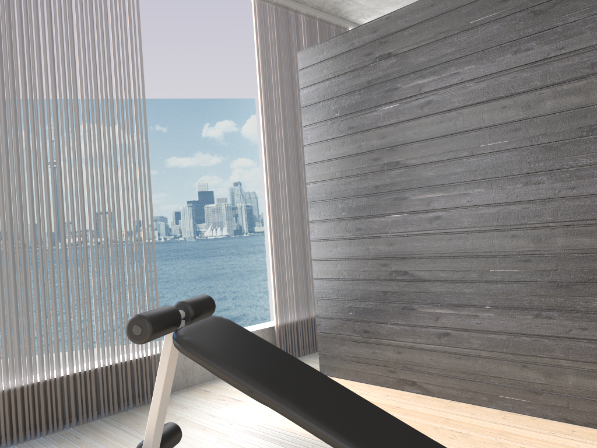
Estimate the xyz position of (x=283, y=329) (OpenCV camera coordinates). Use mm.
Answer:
(-115, 780, 3832)

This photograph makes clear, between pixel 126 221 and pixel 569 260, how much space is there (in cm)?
233

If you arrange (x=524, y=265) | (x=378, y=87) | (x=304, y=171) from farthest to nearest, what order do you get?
(x=304, y=171) → (x=378, y=87) → (x=524, y=265)

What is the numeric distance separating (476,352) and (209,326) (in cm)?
160

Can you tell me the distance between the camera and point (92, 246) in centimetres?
286

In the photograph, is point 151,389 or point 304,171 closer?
point 151,389

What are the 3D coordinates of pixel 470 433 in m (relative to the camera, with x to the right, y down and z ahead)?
(0.76, 0.93, 2.29)

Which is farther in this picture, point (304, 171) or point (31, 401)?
point (304, 171)

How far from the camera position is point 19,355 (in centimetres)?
260

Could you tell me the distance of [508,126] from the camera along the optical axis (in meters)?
2.46

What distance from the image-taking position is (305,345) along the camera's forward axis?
3.97 metres

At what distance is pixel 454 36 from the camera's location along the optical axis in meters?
2.64

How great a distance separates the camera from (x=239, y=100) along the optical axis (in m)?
32.9

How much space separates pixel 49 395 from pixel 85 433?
270 millimetres

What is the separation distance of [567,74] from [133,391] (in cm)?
283

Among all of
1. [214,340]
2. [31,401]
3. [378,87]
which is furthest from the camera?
[378,87]

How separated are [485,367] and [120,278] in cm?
3050

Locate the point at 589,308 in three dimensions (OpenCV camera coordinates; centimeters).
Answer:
(126, 37, 225)

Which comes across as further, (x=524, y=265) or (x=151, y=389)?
(x=151, y=389)

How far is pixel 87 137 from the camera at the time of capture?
30562mm

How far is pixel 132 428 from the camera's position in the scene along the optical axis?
266 cm

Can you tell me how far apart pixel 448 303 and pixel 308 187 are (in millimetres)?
1200

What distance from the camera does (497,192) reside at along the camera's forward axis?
8.25 feet
